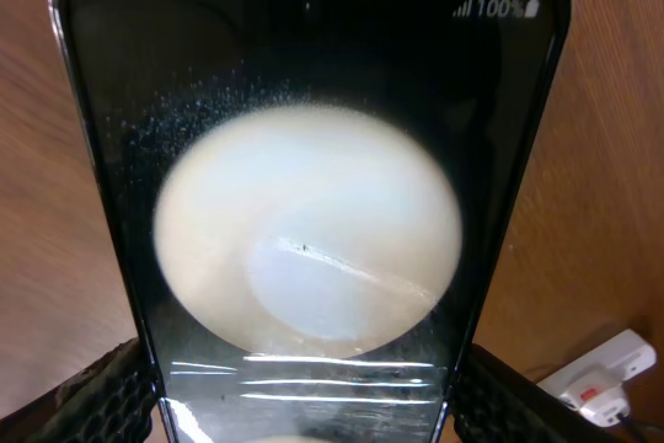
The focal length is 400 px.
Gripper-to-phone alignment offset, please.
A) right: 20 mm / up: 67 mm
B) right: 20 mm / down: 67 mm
A

